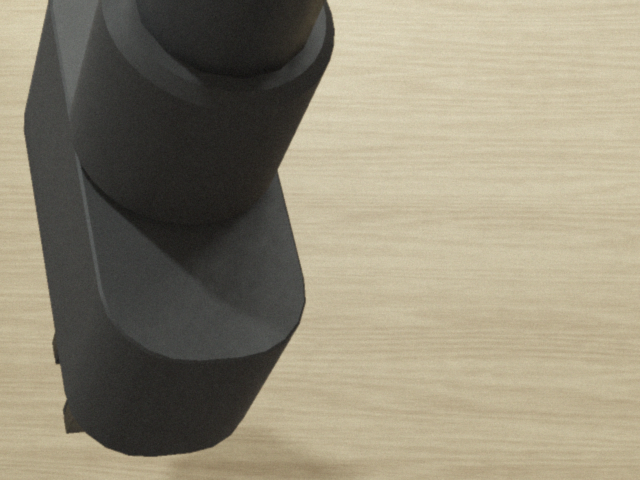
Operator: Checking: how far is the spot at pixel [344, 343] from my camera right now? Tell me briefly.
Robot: 23 inches, roughly.
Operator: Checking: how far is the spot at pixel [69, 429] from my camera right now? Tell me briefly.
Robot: 19 inches from the camera.
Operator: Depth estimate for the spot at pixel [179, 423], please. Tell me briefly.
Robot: 15 inches from the camera.
